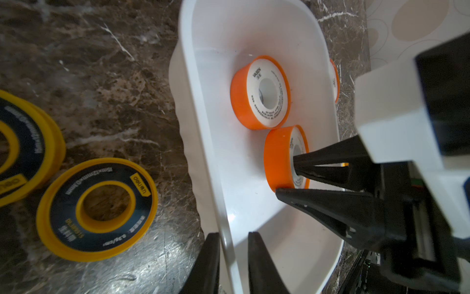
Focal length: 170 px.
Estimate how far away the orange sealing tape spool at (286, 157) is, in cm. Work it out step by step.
Actual size ≈ 5.5 cm
Edge pixels: (283, 128), (289, 187)
Size in pixels = √((289 − 283)² + (187 − 128)²) = 59 px
Distance from the camera = focal length × actual size / size in pixels = 170 × 5.5 / 59 = 15.8 cm
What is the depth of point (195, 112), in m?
0.082
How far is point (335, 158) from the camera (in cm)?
13.6
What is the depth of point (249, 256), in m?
0.077
